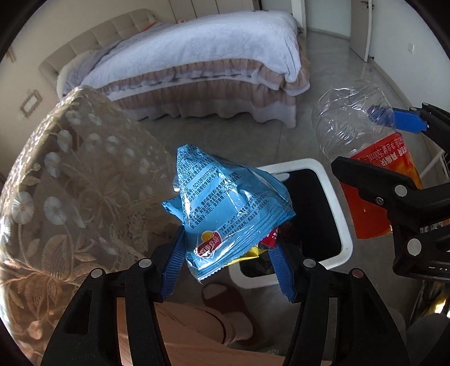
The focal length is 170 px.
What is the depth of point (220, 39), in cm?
44.8
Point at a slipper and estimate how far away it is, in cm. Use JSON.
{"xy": [225, 304], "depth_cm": 44.4}
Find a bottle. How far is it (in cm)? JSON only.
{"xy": [363, 158], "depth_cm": 8.2}
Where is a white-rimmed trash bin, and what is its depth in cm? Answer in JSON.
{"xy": [315, 206], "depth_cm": 27.4}
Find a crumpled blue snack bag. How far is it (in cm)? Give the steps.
Pixel: (225, 211)
Endpoints: (186, 144), (250, 249)
Apparent span = sqrt((250 - 186)^2 + (249 - 144)^2) = 123 px
Physical span: about 7.4 cm
Depth = focal length * physical span / apparent span = 170 * 7.4 / 123 = 10.2 cm
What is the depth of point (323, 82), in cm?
92.8
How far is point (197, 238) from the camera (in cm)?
9.8
